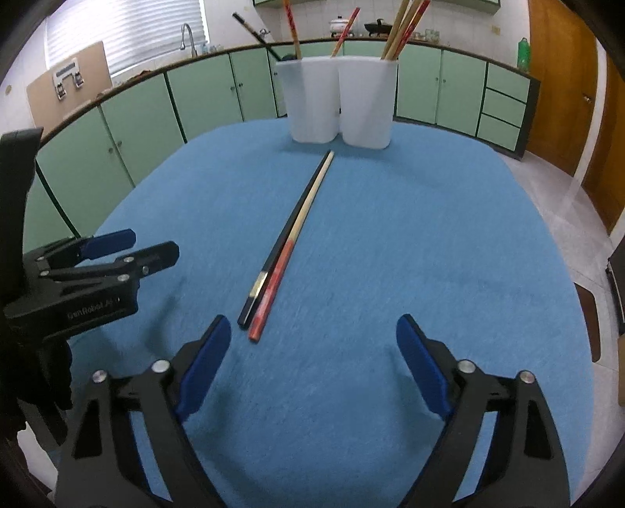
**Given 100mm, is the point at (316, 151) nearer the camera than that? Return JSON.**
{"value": false}

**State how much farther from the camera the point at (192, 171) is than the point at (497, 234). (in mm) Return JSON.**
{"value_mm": 124}

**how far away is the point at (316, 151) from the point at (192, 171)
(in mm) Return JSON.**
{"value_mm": 176}

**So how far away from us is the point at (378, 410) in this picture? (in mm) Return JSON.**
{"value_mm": 102}

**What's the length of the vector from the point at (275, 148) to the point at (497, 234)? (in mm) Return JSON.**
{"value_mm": 291}

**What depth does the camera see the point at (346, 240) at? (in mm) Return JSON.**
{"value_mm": 181}

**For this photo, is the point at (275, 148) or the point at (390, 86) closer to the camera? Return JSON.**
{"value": "point at (390, 86)"}

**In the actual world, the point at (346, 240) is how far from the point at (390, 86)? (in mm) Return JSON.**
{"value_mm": 198}

